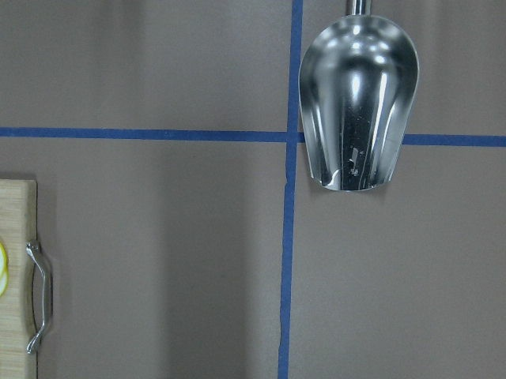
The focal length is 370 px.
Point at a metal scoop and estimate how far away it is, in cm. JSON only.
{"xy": [358, 95], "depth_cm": 30.4}
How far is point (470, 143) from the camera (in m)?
0.333
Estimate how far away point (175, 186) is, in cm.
36.4
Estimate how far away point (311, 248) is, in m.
0.353
